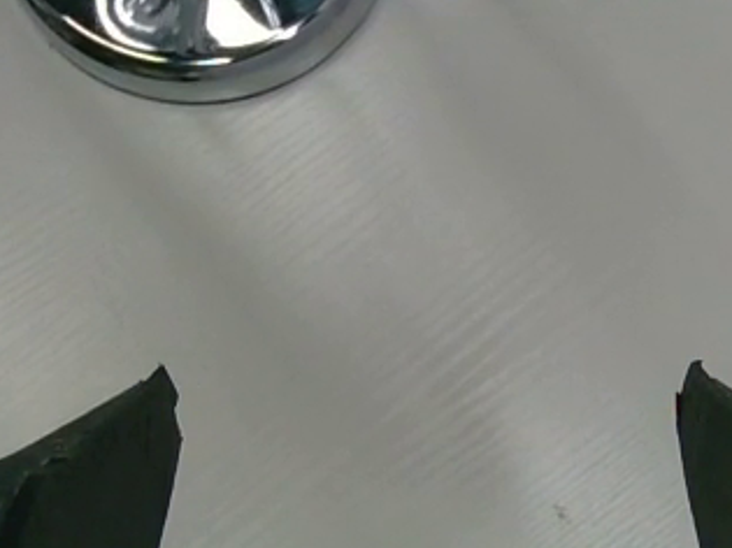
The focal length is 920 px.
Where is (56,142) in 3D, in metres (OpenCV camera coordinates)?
(-0.112, -0.048, 0.348)

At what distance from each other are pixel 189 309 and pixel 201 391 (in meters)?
0.030

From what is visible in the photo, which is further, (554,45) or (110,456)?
(554,45)

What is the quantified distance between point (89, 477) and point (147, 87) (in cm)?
24.9

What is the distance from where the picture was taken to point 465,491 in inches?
12.74

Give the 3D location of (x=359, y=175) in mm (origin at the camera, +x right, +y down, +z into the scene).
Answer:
(-2, -36, 339)

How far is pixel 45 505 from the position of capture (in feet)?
0.354

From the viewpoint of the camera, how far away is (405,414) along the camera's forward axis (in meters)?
0.328

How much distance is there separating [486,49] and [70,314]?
18.1 centimetres

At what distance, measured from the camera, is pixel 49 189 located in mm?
346

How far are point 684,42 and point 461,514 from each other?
195 millimetres

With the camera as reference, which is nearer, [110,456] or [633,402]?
[110,456]

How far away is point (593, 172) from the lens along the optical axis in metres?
0.334

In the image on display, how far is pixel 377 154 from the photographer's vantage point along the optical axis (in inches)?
13.38

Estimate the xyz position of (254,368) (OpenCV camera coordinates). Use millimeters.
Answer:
(-39, 34, 333)

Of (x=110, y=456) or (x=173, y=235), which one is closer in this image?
(x=110, y=456)

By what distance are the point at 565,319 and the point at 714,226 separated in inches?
2.61

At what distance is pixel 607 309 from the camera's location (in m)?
0.328

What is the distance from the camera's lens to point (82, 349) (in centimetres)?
33.8

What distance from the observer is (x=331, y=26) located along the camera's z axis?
33.6 cm

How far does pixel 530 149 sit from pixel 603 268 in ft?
0.169
